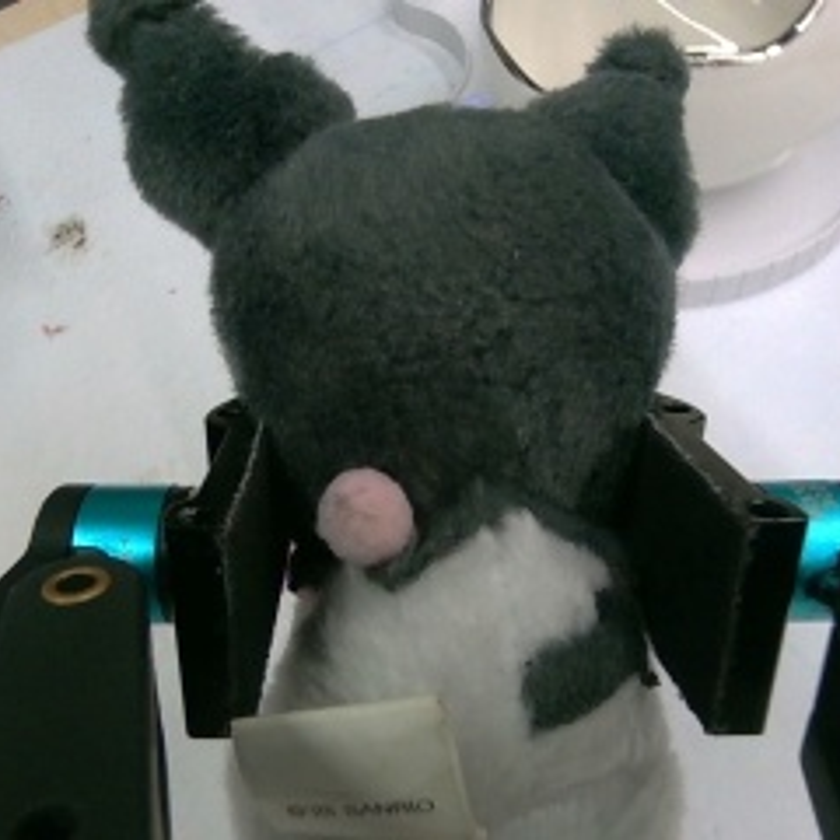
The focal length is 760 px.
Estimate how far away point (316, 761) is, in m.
0.075
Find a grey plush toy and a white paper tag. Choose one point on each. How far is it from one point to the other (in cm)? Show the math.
Grey plush toy: at (446, 243), depth ≈ 8.2 cm
White paper tag: at (348, 768), depth ≈ 7.4 cm
Offset across the image ≈ 5.4 cm
Depth offset = 8.2 − 7.4 = 0.8 cm
Straight-line distance = √(offset across the image² + depth offset²) = √(5.4² + 0.8²) = 5.5 cm
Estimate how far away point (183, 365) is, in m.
0.297
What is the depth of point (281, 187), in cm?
8.9
